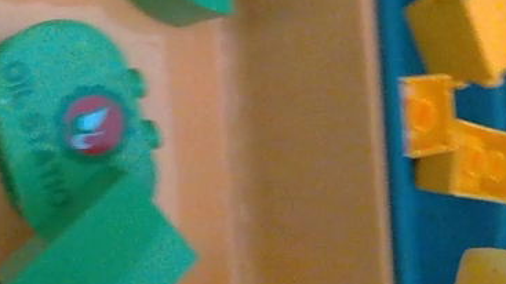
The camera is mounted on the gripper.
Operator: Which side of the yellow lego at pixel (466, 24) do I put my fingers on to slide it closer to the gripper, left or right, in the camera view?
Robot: right
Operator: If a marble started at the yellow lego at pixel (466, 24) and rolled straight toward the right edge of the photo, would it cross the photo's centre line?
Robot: no
